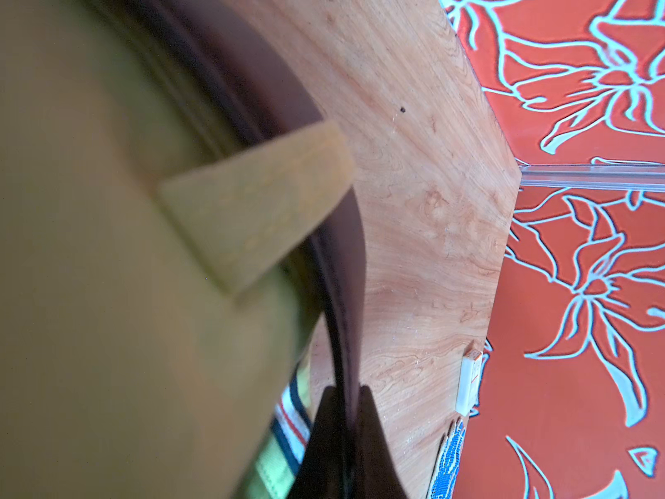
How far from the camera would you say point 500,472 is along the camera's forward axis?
22.64 inches

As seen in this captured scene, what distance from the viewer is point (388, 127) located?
0.735ft

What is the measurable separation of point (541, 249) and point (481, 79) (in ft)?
1.263

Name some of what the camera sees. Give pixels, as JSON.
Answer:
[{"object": "belt", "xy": [345, 260]}]

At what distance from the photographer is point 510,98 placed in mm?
397

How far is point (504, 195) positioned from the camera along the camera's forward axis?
1.616 feet

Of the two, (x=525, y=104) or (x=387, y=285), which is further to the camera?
(x=525, y=104)

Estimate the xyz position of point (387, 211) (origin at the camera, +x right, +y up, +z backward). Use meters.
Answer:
(0.049, 0.032, -0.242)

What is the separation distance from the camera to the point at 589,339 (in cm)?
51.0

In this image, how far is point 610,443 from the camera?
1.558 ft

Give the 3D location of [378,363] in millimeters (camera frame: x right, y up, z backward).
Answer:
(46, -104, -275)

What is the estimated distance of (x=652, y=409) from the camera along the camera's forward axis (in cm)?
44.8

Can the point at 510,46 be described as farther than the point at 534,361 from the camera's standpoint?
No

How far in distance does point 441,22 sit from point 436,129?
8.9 centimetres

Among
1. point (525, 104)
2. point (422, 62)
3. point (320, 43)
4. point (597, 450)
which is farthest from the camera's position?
point (597, 450)

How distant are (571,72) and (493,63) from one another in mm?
91

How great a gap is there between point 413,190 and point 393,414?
9.15 inches

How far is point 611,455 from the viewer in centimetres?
47.2
